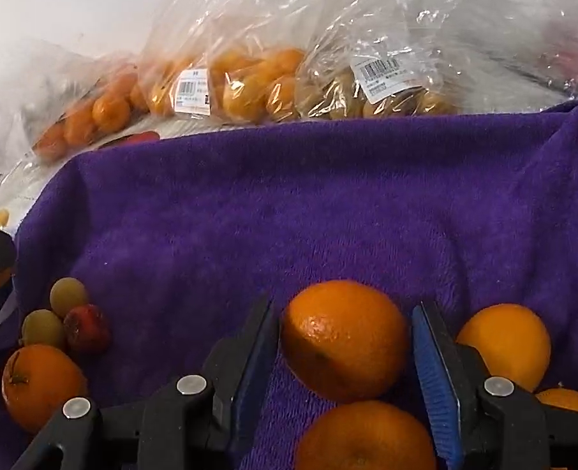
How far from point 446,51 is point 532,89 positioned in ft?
0.194

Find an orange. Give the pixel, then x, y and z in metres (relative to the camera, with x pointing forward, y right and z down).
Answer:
(41, 387), at (0.130, -0.104, 0.063)

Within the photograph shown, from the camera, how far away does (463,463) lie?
6.2 centimetres

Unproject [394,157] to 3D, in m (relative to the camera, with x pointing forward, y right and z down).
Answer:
(0.190, 0.053, -0.039)

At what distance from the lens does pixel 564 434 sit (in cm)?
5.8

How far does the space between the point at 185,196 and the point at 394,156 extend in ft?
0.413

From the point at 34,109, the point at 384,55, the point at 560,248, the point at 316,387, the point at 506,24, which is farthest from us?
the point at 34,109

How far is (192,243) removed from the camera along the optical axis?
20.9cm

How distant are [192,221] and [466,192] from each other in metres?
0.149

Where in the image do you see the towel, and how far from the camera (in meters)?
(369, 192), 0.194 meters

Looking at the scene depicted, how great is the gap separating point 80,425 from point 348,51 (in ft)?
0.804

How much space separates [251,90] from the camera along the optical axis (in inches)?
10.71

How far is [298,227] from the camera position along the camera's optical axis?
0.195m

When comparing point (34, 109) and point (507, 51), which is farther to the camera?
point (34, 109)

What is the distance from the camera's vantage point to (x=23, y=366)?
13.2 cm

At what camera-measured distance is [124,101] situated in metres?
0.364

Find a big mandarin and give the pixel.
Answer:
(364, 463)

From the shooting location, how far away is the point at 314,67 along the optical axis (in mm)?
251

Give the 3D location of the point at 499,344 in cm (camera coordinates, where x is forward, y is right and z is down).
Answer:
(10.0, 6.0, 3.3)

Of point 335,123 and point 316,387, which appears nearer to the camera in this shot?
point 316,387
